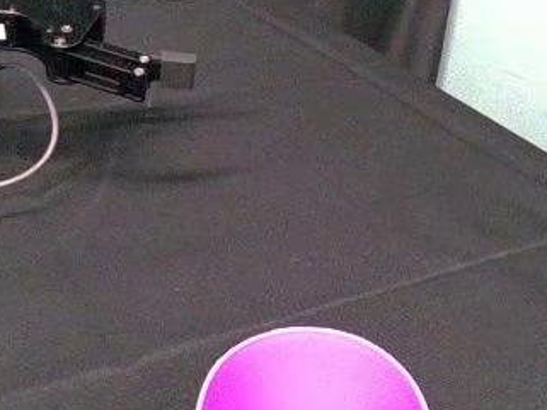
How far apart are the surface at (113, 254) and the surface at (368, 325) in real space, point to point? 0.139 meters.
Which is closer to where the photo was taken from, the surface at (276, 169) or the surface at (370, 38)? The surface at (276, 169).
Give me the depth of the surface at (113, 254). 0.355 meters.
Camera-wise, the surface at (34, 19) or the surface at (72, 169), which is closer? The surface at (34, 19).
